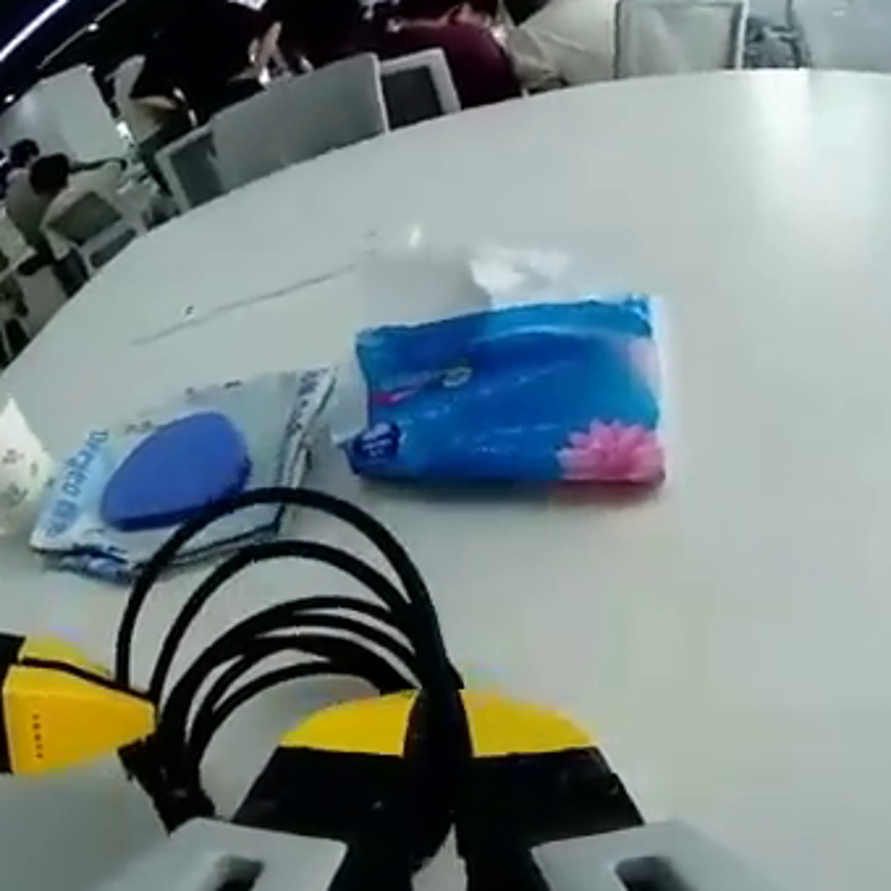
What would you say the width of the blue tissue pack at [541, 391] is? [cm] A rough figure will do. Leave out the unit. 7
